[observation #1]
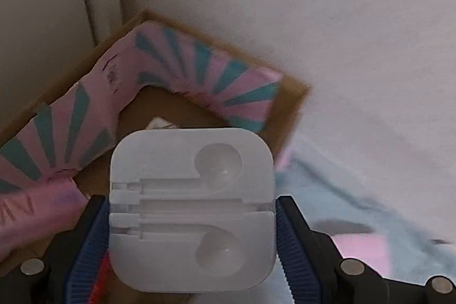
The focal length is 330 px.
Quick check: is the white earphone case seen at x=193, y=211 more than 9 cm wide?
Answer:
no
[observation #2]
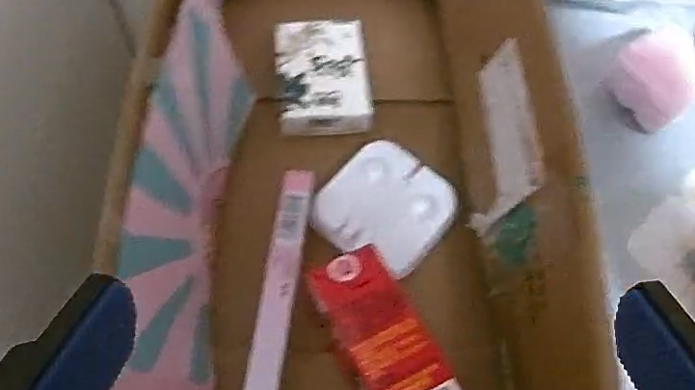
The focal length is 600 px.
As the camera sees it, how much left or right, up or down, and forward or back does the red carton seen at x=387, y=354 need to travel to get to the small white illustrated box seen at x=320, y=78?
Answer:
4.0 cm left, 14.1 cm up, 9.6 cm forward
